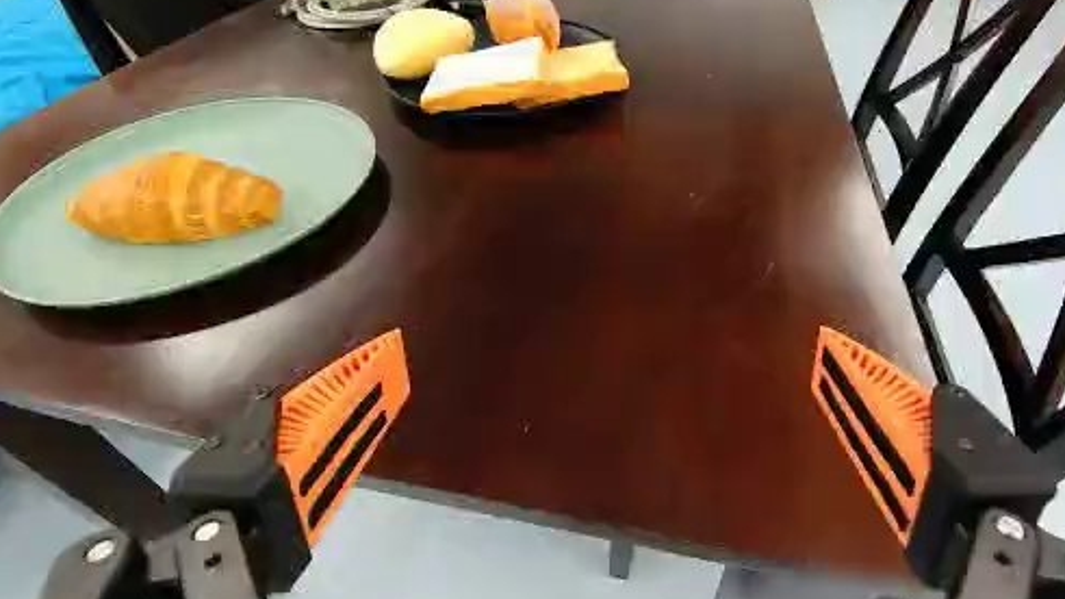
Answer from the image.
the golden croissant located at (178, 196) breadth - 62 mm
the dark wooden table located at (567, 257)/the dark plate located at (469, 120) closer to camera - the dark wooden table
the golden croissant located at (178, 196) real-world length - 136 mm
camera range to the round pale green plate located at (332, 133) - 425 mm
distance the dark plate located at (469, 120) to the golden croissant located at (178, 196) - 222 mm
